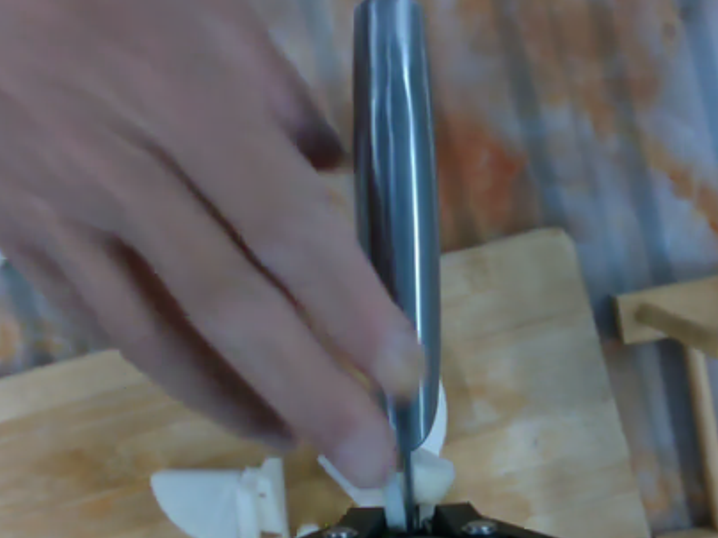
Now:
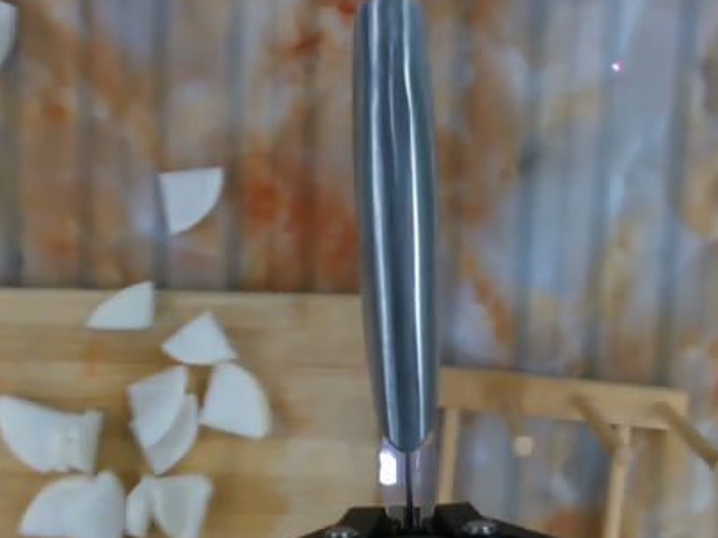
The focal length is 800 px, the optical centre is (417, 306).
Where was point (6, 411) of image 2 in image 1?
[165, 488]
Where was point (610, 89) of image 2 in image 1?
out of view
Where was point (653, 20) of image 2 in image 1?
out of view
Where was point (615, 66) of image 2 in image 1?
out of view
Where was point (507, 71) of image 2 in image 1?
out of view
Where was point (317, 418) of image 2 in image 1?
[532, 389]
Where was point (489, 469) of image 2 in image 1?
out of view
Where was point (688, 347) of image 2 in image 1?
out of view
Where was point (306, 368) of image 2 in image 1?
[502, 333]
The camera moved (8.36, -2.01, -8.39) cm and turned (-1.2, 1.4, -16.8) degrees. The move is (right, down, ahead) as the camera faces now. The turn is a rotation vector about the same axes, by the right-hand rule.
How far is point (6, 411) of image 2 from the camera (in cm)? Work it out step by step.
Match in image 1: (165, 488)
Lens distortion: small
Without the rotation = (165, 488) rotated by (1.2, -1.4, 16.8) degrees = (105, 389)
Parallax in x = 105 - 6 = 99 px
Pixels from centre = 105 - 417 = -312 px
Depth = (focal length · move right - pixels from centre · move ahead) / parallax = (800 · 8.36 - (-312) · (-8.39)) / 99 = (6688 - 2617.68) / 99 = 4070.32 / 99 = 41.1 cm
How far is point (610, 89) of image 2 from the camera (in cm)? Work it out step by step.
Match in image 1: out of view, so can't triangulate
Estimated depth ≈ 42.9 cm
